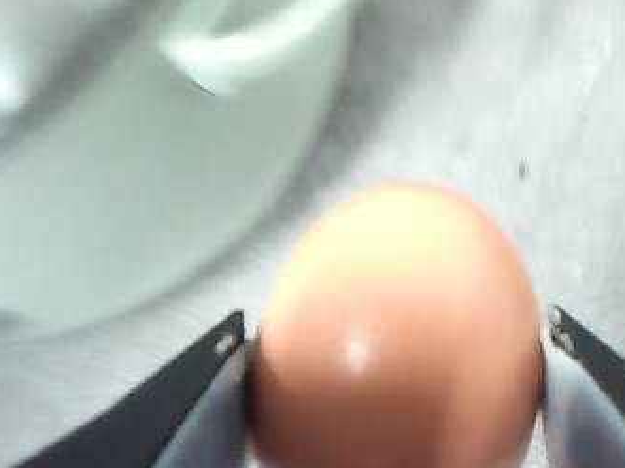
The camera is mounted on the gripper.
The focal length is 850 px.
[request] How far would I have to move to get from point (371, 61) to point (236, 368) in a straight line? I need it in cm. Reply in plain English.
[reply] ~23.6 centimeters
[request] i need the depth for point (168, 78)
I need it in cm. Reply in plain English.
[reply] Close to 21.8 centimeters.
[request] How far from the camera would you say point (236, 368) is? I need it in cm. Reply in plain English.
[reply] Around 11.4 centimeters.
[request] For this image, determine the depth of point (16, 287). I need it in cm. Reply in plain English.
[reply] Its depth is about 25.5 centimeters.
[request] Is point (556, 131) less than 20 centimeters from the camera?
[reply] No.
